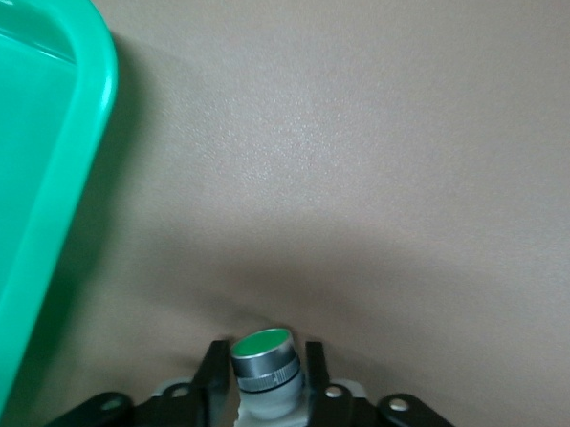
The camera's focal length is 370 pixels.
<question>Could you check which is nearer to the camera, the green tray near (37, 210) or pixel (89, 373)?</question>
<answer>the green tray near (37, 210)</answer>
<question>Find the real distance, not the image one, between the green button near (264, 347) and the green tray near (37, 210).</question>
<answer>3.8 inches</answer>
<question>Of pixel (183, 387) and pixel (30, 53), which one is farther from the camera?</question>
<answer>pixel (30, 53)</answer>
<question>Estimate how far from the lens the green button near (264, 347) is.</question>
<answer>5.4 inches</answer>
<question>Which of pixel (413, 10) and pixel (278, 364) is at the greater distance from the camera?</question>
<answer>pixel (413, 10)</answer>
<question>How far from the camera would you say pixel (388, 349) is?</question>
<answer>6.4 inches</answer>
